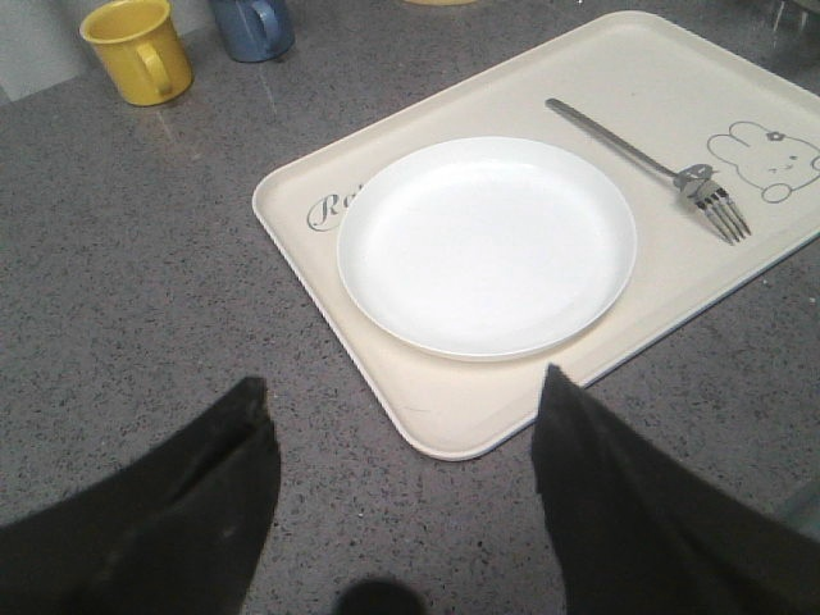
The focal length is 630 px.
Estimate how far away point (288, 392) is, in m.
0.358
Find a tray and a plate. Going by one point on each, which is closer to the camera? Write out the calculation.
Tray: at (687, 101), depth ≈ 47.9 cm
Plate: at (484, 249), depth ≈ 40.5 cm
Depths: 40.5 < 47.9
Closer: plate
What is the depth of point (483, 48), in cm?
56.5
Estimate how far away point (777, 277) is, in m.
0.369
